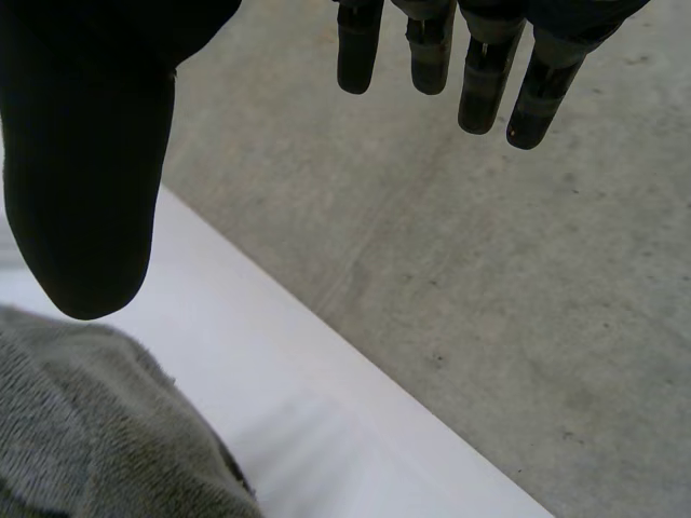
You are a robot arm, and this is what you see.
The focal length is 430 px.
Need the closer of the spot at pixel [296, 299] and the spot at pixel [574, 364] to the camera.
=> the spot at pixel [574, 364]
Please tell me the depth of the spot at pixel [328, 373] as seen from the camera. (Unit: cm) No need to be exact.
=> ~59 cm
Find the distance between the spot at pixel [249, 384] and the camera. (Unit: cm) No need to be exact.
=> ~47 cm
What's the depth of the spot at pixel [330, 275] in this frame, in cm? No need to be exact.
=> ~73 cm
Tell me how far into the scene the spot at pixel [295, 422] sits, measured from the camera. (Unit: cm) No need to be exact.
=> ~46 cm
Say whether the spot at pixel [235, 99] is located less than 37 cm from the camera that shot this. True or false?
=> false
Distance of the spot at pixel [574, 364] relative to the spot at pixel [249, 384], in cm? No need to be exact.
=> ~44 cm
